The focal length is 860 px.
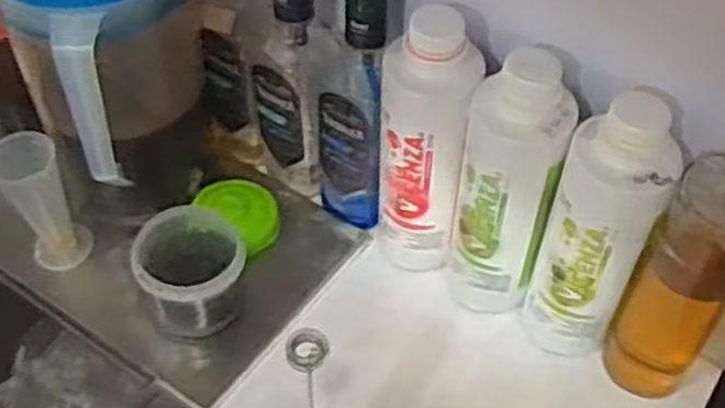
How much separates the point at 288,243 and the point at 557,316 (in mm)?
280

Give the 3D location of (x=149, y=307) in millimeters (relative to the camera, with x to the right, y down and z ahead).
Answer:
(-183, 89, 751)

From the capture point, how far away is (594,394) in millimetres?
732

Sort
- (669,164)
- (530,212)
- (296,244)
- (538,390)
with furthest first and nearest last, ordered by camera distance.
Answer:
(296,244) → (538,390) → (530,212) → (669,164)

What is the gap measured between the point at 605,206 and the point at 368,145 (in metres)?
0.226

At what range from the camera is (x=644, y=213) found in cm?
60.2

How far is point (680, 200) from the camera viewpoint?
0.586 m

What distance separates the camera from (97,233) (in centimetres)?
82.2

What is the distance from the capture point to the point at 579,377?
743mm

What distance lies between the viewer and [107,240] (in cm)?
83.1

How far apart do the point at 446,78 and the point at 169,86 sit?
0.246 m

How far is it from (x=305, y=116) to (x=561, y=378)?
0.323 meters

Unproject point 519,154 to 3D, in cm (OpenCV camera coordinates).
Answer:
(11.5, -3.6, 62.5)

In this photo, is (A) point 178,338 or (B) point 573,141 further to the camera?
(A) point 178,338

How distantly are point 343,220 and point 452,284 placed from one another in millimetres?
122

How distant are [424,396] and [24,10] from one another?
1.440 feet

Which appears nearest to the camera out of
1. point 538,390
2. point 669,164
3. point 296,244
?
point 669,164

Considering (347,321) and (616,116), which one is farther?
(347,321)

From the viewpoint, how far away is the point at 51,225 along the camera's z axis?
0.774 meters

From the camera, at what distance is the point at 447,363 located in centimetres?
74.1

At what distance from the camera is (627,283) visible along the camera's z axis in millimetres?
665

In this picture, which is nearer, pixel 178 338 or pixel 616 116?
pixel 616 116

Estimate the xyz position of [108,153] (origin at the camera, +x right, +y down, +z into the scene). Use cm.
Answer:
(-19.5, -3.9, 67.2)
